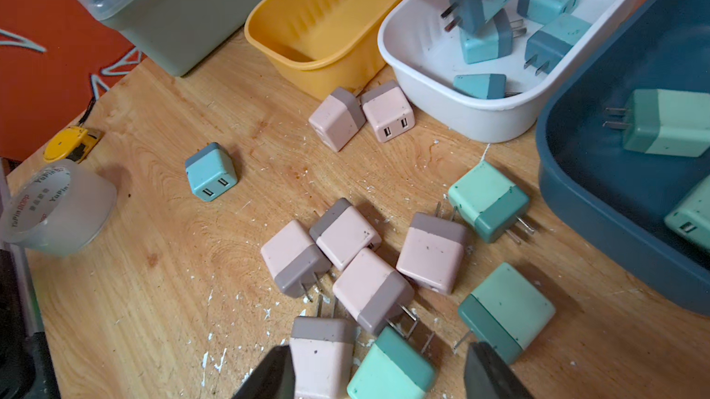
Input: Numbering the items starting from the image's left edge, which gets number 1, the mint green plug at pixel (393,380) or the tape roll at pixel (55,215)?
Output: the tape roll
Input: Towing the mint green plug at pixel (393,380) and the tape roll at pixel (55,215) away from the lens together, is the mint green plug at pixel (393,380) the trailing one?
Output: yes
Input: In a frame centered on the tape roll at pixel (55,215) with image x pointing right, is the x coordinate of the mint green plug at pixel (393,380) negative or positive?
Output: positive
